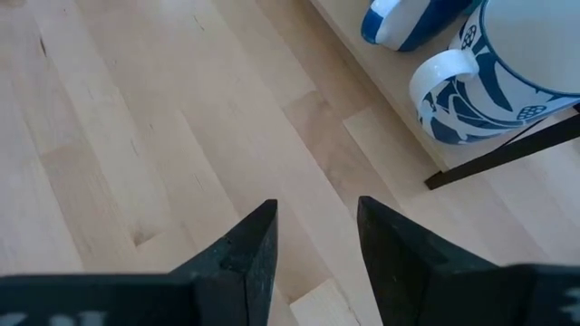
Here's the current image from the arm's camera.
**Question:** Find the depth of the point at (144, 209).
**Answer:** About 27.9 cm from the camera.

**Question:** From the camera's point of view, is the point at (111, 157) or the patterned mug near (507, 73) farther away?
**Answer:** The point at (111, 157) is the farther one.

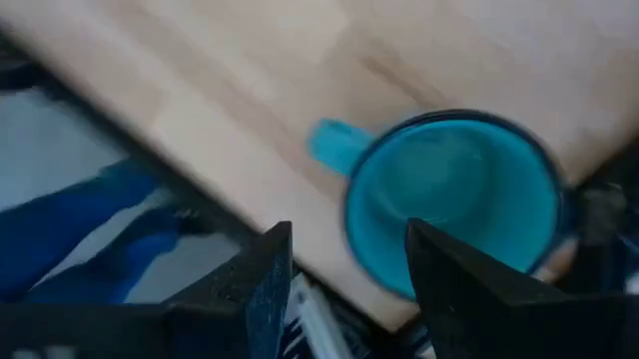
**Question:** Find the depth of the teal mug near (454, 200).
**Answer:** About 25.2 cm from the camera.

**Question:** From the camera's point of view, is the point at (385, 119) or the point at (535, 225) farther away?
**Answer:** The point at (385, 119) is the farther one.

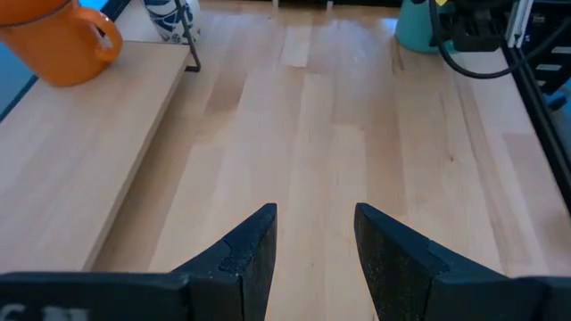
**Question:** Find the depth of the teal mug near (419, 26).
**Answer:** About 45.1 cm from the camera.

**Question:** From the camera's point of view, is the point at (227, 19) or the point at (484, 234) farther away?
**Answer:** The point at (227, 19) is the farther one.

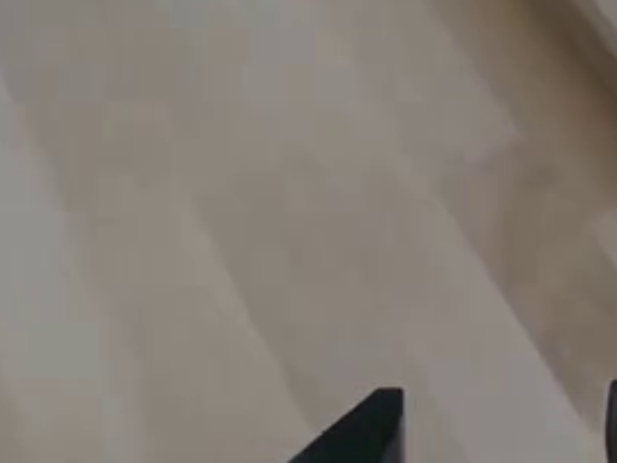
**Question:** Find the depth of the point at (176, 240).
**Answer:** About 32.5 cm from the camera.

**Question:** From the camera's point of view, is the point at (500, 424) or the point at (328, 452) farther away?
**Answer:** The point at (500, 424) is the farther one.

